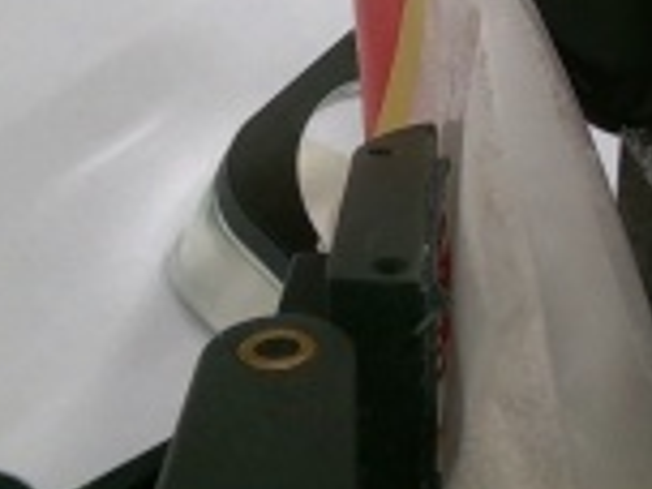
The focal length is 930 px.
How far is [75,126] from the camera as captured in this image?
0.950ft

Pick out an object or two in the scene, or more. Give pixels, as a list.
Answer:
- bag (504, 388)

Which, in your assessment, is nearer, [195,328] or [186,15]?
[195,328]

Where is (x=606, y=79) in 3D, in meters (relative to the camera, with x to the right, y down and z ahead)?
(0.070, -0.041, 0.225)

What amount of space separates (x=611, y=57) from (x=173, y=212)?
0.462 feet

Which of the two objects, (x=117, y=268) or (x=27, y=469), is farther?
(x=117, y=268)

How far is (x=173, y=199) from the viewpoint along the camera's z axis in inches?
11.55

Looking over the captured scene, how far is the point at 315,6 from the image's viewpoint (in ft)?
1.08

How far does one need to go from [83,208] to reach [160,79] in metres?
0.05

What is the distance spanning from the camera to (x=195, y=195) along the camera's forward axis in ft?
0.97

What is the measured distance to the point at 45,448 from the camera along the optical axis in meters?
0.26

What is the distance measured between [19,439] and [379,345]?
20.4cm

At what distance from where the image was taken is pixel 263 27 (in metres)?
0.32

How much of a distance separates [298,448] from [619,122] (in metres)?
0.19

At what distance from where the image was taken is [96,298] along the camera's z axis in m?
0.28

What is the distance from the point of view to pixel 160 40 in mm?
307

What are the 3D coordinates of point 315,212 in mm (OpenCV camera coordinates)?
(-2, -8, 219)
